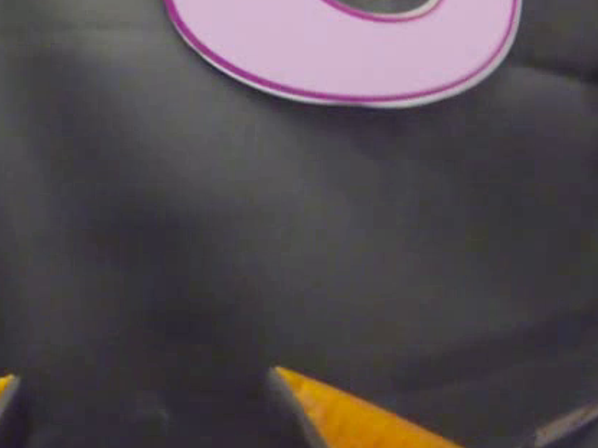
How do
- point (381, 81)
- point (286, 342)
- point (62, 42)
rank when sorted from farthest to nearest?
point (286, 342), point (381, 81), point (62, 42)

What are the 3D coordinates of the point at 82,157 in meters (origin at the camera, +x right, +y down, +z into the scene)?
(-0.141, -0.051, 0.286)

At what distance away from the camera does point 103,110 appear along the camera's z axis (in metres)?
0.280

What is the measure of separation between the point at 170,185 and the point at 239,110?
0.247 ft

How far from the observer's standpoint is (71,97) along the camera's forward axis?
270 mm

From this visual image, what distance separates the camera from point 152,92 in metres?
0.286

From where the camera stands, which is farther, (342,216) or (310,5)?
(342,216)

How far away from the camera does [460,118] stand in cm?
34.6

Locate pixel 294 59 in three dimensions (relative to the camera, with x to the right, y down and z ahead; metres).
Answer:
(0.002, -0.124, 0.299)

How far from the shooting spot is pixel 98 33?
0.261m

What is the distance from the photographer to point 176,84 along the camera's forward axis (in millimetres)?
289

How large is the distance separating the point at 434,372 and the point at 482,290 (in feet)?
0.328

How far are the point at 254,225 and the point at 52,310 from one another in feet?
0.562

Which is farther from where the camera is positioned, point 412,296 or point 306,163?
point 412,296

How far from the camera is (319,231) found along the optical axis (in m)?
0.354

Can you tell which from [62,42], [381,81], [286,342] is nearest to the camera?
[62,42]

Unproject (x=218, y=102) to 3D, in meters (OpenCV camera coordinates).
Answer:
(-0.051, -0.092, 0.301)

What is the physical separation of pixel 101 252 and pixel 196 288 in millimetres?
78

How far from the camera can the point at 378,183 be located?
13.84 inches

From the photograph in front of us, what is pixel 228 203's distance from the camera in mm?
328

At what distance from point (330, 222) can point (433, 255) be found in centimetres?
10.3

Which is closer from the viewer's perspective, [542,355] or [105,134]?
[105,134]

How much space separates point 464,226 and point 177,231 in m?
0.236
